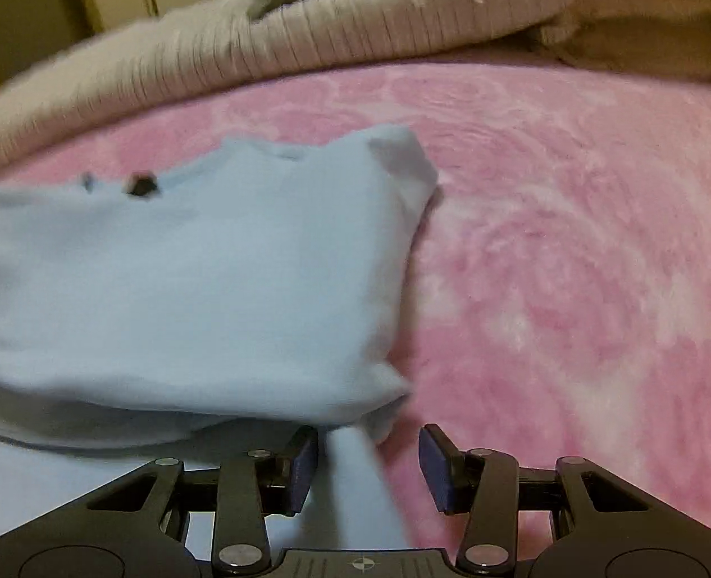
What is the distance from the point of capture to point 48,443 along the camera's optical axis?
15.1 centimetres

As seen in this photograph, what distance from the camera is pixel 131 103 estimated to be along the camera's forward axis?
1.678 ft

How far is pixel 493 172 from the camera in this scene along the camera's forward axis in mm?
301

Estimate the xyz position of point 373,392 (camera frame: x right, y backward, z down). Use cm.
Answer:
(0.6, -13.1, 3.3)

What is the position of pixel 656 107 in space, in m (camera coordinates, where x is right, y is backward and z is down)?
(0.371, -0.386, -0.240)

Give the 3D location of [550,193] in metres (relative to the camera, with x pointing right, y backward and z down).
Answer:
(0.140, -0.275, -0.072)

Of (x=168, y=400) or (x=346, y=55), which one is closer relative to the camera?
(x=168, y=400)

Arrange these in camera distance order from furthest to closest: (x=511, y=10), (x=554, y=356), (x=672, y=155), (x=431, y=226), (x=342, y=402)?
(x=511, y=10), (x=672, y=155), (x=431, y=226), (x=554, y=356), (x=342, y=402)

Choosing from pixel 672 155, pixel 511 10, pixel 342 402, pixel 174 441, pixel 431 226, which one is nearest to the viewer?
pixel 342 402

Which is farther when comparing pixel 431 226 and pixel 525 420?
pixel 431 226

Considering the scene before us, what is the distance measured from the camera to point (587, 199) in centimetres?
26.7

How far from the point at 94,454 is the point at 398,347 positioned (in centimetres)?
15.4

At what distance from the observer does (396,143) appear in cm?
22.5

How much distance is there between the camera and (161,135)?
46.4 centimetres

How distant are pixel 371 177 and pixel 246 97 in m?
0.394

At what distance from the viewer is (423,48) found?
20.49 inches

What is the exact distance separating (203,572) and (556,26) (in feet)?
2.314

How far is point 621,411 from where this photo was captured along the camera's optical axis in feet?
0.495

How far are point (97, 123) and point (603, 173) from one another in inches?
26.04

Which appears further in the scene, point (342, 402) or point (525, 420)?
point (525, 420)

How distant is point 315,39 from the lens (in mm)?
490

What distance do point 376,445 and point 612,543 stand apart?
10.5 centimetres

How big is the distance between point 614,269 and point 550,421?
0.381ft
